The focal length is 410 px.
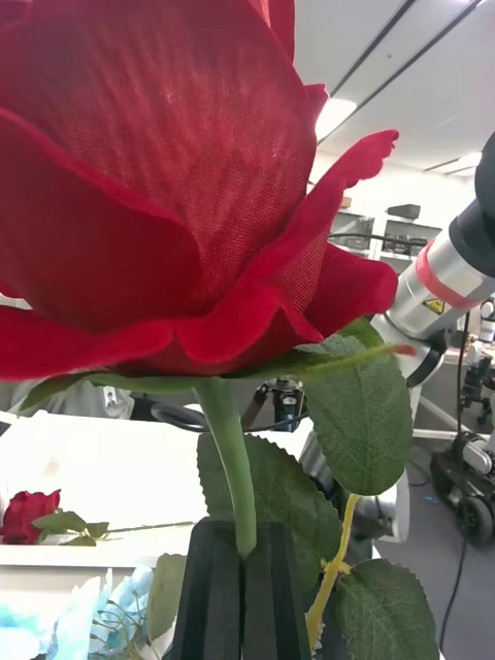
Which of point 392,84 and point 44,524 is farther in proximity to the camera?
point 392,84

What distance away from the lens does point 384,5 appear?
2.439m

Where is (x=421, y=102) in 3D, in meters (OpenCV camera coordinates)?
(1.530, -1.983, 3.479)

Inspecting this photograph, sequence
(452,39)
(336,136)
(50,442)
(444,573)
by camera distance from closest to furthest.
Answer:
1. (50,442)
2. (444,573)
3. (452,39)
4. (336,136)

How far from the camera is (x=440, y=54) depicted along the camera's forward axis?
2.773m

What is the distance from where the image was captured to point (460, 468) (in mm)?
2211

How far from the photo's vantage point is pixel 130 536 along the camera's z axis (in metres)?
0.627

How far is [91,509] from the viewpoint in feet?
2.244

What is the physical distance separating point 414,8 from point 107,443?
3.012m

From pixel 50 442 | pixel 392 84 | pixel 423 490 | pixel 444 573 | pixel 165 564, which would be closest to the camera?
pixel 165 564

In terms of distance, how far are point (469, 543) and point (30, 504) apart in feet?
6.765

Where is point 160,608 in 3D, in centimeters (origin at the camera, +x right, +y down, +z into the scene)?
(-10.0, 33.0, 47.3)

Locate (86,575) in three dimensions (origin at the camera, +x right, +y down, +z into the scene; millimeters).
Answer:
(-220, 340, 553)

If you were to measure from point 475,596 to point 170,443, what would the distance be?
1603 millimetres

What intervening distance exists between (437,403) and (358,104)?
9.228 ft

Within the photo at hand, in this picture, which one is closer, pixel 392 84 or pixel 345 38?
pixel 345 38

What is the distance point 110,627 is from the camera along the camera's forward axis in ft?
1.423

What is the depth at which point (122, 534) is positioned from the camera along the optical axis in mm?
628

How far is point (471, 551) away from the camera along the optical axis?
1877mm

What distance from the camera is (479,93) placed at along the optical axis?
3.163m

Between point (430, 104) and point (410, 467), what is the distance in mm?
3048

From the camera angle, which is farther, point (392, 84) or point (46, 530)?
point (392, 84)

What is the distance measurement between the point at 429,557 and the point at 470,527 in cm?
27.8
